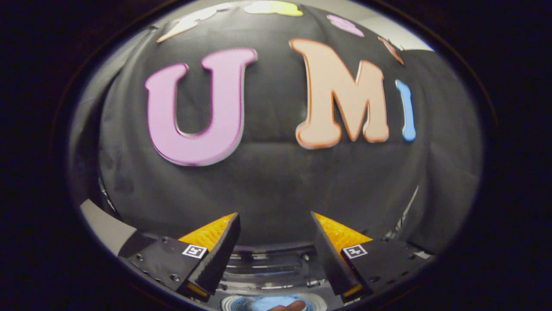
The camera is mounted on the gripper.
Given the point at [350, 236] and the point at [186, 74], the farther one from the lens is the point at [186, 74].
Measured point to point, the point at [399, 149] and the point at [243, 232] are six hundred twenty-two millimetres apart.
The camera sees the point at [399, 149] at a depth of three hundred eighty millimetres.
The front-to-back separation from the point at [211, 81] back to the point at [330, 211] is one hundred forty-eight millimetres.
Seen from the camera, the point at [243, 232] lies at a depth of three hundred sixty-five millimetres.
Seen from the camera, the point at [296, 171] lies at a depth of three hundred twenty-six millimetres.
